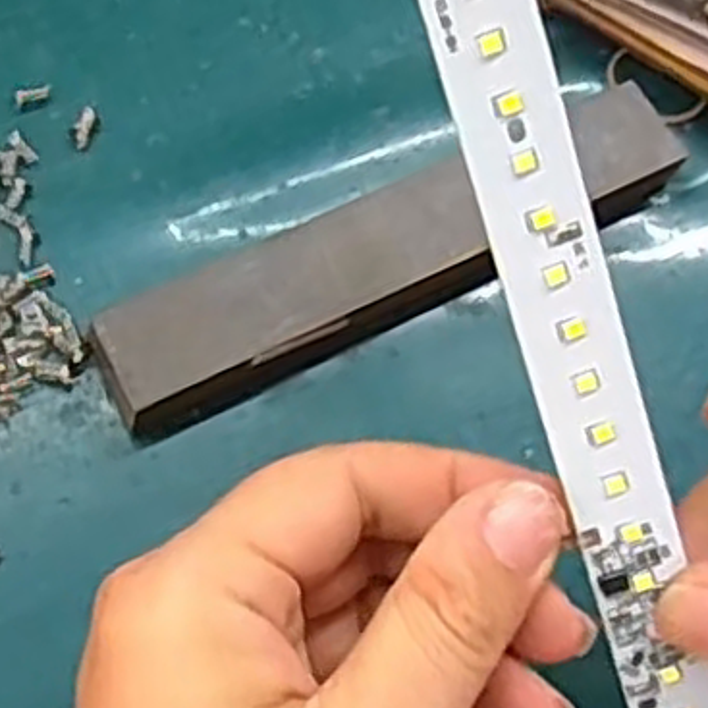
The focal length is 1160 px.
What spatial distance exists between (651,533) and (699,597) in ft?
0.04

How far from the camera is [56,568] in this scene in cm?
31.7

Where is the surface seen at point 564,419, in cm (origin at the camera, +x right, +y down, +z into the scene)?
(3.5, 1.1, 20.4)

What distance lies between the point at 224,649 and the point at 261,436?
153 millimetres

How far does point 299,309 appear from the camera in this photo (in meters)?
0.33

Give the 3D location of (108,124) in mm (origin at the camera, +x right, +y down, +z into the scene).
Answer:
(-79, -74, 363)

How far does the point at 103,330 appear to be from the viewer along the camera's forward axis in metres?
0.32

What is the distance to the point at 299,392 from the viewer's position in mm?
345

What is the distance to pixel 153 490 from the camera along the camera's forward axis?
327 mm

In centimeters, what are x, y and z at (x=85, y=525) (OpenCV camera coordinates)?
(-7.5, 4.7, 32.2)

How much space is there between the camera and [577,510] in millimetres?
210

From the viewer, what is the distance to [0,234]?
13.47 inches

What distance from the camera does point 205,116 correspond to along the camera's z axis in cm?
37.1

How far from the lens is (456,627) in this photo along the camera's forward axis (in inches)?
7.62
